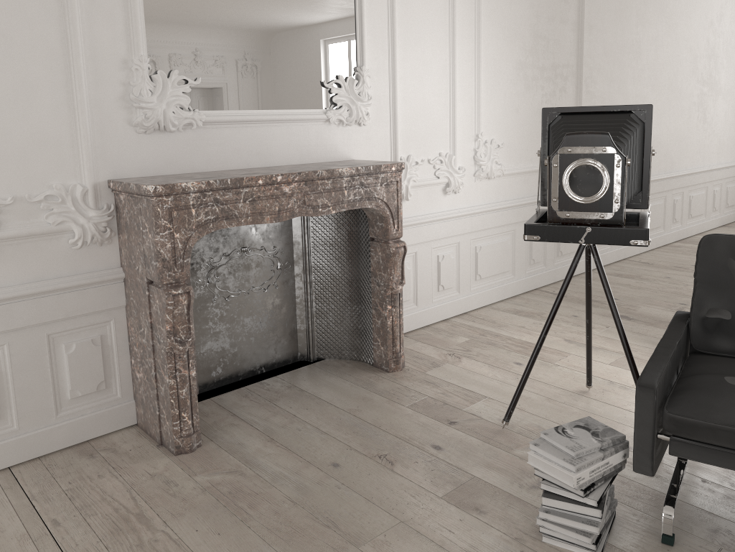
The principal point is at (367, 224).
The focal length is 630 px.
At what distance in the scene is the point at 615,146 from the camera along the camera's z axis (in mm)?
2628

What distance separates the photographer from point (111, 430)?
3.12 m

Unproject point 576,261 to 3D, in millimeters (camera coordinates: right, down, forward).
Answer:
(970, 170, 2942)

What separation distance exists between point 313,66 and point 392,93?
65cm

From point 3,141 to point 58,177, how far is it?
0.26 metres

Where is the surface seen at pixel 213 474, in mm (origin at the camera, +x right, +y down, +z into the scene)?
(-664, 1072, 2737)

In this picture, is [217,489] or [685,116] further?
[685,116]

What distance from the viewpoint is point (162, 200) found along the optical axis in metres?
2.71

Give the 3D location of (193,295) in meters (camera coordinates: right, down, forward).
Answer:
(-0.77, 0.31, 2.82)

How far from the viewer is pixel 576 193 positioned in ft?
8.92

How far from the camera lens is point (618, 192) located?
104 inches

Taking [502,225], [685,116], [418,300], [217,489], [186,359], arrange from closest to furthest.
[217,489] < [186,359] < [418,300] < [502,225] < [685,116]

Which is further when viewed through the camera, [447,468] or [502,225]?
[502,225]

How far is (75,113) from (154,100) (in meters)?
0.37

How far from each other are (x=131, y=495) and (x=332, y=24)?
2697mm

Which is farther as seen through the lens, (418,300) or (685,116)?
(685,116)

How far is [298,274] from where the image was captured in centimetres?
392

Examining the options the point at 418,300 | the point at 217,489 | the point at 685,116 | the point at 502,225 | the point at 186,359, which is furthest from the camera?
the point at 685,116

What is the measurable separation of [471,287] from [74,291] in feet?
9.67

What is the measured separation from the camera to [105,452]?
2.94m

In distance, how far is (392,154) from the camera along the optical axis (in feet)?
13.8

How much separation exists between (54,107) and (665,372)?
2.72m

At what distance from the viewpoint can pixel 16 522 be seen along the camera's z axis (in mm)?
2435
